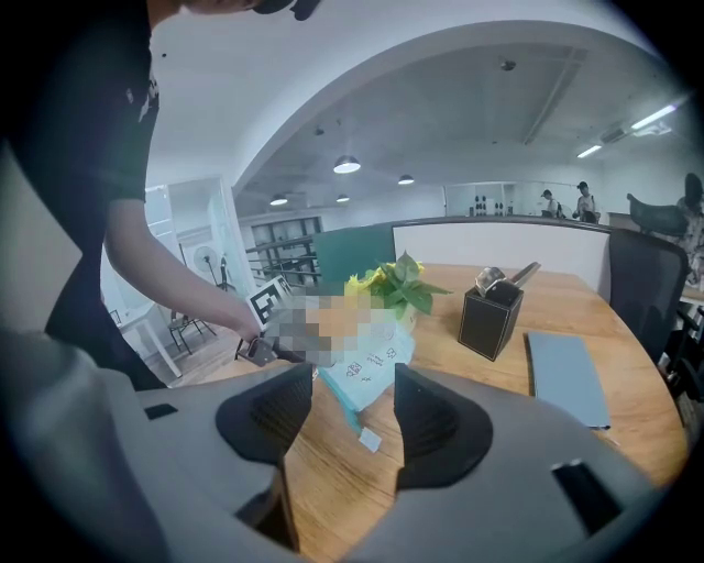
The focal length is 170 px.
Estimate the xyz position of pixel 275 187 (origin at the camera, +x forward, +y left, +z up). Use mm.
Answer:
(4083, 2202, 2697)

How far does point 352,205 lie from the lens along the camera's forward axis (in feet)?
16.62

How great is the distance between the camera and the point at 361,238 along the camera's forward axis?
3.481 feet

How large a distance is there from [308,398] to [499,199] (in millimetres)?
6506

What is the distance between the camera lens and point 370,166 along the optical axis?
4.09 m

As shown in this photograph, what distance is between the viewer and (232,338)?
1839 mm

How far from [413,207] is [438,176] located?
130.6 centimetres

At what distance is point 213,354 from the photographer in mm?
1536

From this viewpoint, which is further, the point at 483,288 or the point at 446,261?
the point at 446,261

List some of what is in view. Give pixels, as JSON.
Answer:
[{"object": "small white tag", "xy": [370, 440]}]

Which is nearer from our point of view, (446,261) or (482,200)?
(446,261)

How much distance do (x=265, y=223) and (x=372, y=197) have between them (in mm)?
3455

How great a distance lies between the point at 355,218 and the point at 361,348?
5.49m

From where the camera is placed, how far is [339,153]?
333.5 cm

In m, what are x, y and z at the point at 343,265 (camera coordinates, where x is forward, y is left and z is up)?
(1.242, 0.072, 0.128)

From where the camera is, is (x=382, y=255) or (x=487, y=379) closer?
(x=487, y=379)

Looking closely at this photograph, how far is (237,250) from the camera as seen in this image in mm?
2413

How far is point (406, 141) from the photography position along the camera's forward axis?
3.04 metres
